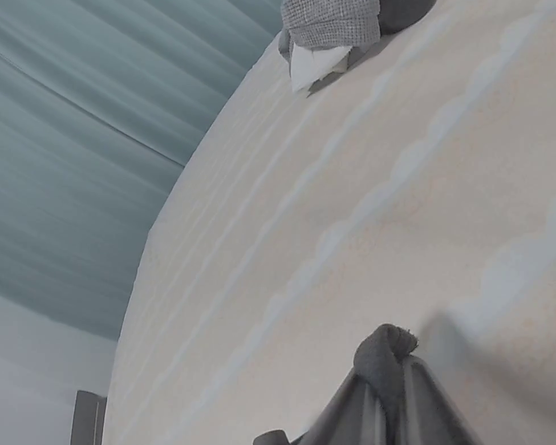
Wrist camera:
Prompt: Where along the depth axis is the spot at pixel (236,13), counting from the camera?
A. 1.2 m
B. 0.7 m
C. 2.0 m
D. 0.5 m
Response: A. 1.2 m

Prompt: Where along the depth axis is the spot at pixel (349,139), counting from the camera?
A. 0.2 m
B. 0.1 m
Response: A. 0.2 m

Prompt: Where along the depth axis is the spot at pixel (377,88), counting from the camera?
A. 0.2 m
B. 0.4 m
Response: A. 0.2 m

